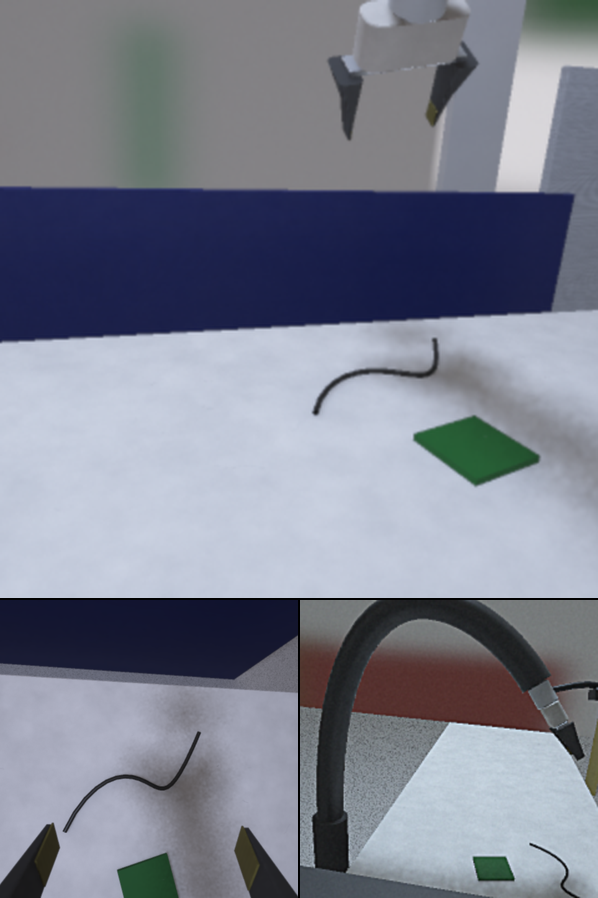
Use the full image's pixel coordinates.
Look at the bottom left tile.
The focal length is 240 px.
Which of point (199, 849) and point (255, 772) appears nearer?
point (199, 849)

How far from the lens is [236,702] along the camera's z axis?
0.432m

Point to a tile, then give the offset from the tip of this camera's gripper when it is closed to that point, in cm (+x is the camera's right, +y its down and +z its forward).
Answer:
(148,878), offset (0.0, 15.6, 25.7)

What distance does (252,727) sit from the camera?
434 mm

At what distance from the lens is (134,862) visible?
374 mm

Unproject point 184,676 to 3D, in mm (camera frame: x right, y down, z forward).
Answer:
(186, -377, 1276)

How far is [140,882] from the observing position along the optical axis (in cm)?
36.6

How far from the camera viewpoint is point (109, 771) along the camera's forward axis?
38.0cm

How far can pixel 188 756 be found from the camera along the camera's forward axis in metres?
0.400

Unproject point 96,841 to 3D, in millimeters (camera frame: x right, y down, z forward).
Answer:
(-78, 139, 367)

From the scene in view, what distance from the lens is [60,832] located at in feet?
1.176

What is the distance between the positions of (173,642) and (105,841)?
807 millimetres

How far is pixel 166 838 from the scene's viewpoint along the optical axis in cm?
38.7

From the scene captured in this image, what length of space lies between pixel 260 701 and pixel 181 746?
0.563 ft

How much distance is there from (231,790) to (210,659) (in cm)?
83.1

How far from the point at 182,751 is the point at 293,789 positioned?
0.215 metres
